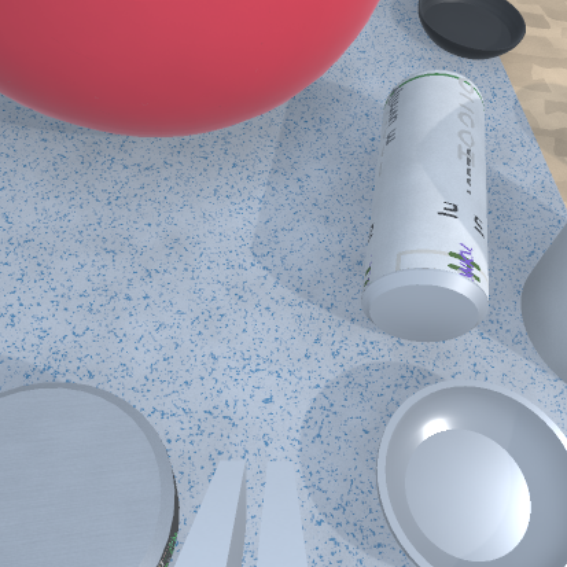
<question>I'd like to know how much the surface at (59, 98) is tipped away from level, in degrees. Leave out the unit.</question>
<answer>68</answer>
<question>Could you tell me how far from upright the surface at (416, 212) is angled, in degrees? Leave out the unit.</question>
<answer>64</answer>
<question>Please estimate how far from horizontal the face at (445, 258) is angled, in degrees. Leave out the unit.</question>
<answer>1</answer>
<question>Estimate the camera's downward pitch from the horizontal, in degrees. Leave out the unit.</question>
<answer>56</answer>
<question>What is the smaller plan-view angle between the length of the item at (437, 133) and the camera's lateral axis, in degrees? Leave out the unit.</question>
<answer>80</answer>
